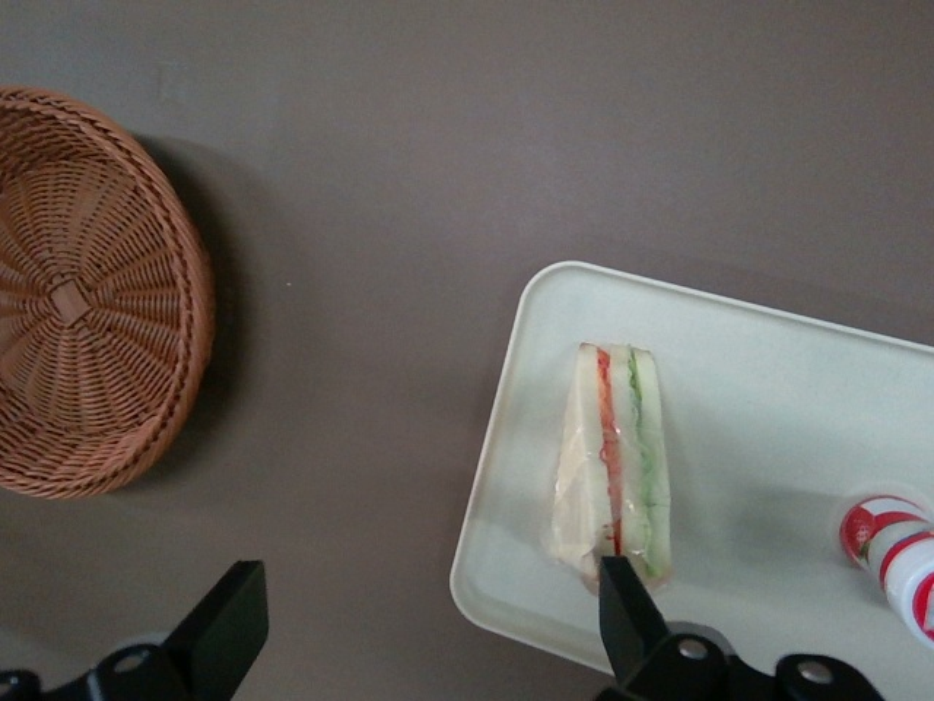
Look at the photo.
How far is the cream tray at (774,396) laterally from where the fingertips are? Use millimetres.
Approximately 202 millimetres to the right.

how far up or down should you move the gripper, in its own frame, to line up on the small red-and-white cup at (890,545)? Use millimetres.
You'd move 69 millimetres down.

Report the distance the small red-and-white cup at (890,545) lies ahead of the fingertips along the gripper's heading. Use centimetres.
12.6 centimetres along the approach axis.

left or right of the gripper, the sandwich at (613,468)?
The answer is right.

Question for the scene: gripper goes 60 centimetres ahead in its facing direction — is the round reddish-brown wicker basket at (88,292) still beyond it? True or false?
False

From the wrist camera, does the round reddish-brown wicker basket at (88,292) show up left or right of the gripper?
Left!

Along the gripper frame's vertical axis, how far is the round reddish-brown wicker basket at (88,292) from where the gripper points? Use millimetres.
Move the gripper 57 millimetres up.

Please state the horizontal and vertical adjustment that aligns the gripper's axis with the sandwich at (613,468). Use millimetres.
It's 91 millimetres to the right and 31 millimetres down in the gripper's frame.

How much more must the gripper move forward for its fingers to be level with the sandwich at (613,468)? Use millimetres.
Close to 142 millimetres.

